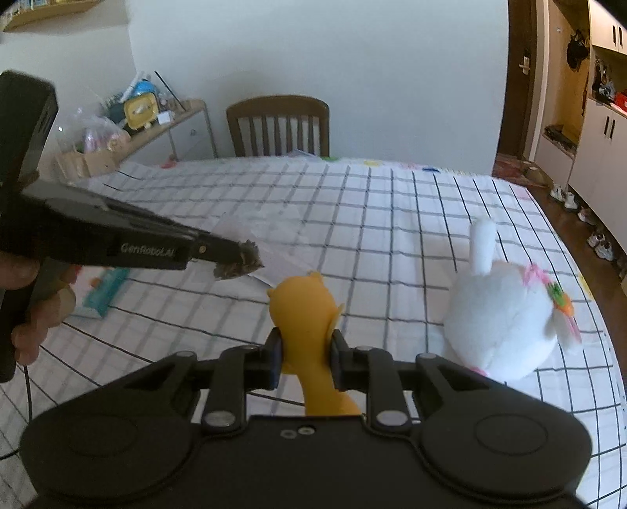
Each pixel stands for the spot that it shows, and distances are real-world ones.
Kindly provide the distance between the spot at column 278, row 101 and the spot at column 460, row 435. ~1153 mm
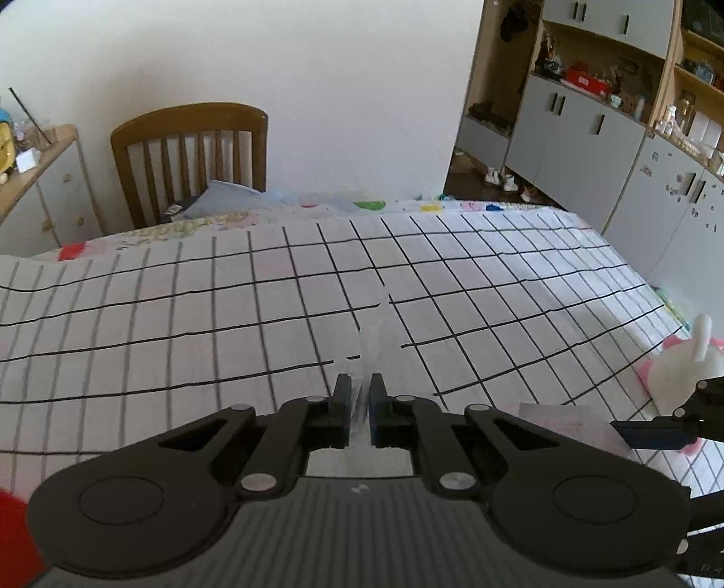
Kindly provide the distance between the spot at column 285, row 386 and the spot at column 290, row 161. ~930 mm
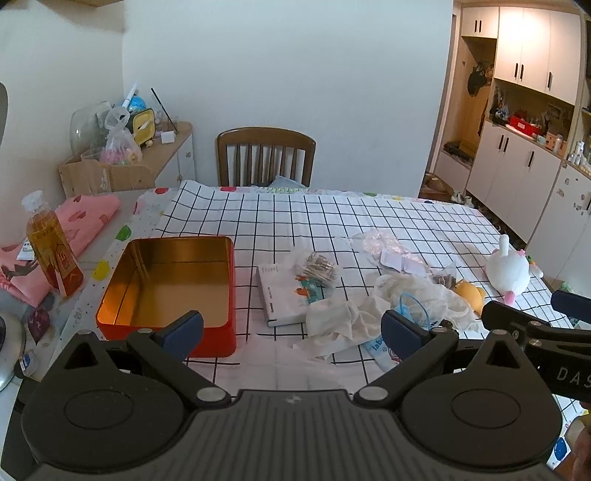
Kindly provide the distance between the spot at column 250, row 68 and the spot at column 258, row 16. ~266 mm
